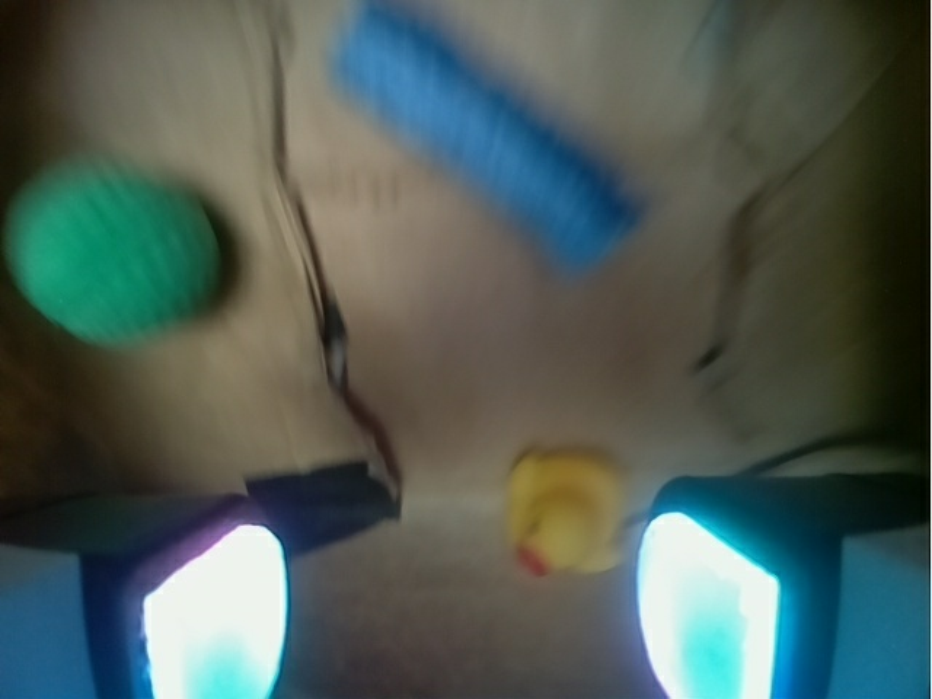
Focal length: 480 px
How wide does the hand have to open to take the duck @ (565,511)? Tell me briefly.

Around 1.4in, I'd say.

